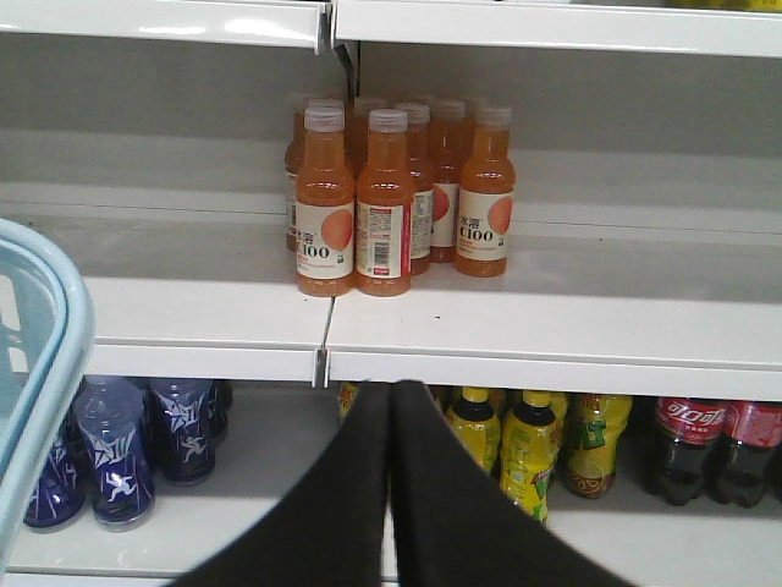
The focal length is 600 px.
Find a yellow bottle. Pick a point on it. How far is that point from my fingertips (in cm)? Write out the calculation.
Where the fingertips would meet: at (387, 425), depth ≈ 12.0 cm
Yellow bottle: at (528, 453), depth ≈ 68.5 cm
Ahead = object depth - fingertip depth = 68.5 - 12.0 = 56.5 cm
Right of the fingertips ≈ 16.0 cm
Down from the fingertips ≈ 17.1 cm
Distance = sqrt(ahead^2 + right^2 + down^2) = sqrt(56.5^2 + 16.0^2 + 17.1^2) = 61.2 cm
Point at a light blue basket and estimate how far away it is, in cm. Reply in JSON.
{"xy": [47, 330], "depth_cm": 26.5}
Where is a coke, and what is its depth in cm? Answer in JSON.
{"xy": [688, 424], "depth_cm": 75.0}
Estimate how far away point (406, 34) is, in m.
0.446
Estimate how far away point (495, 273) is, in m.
0.734
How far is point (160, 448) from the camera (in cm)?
78.2
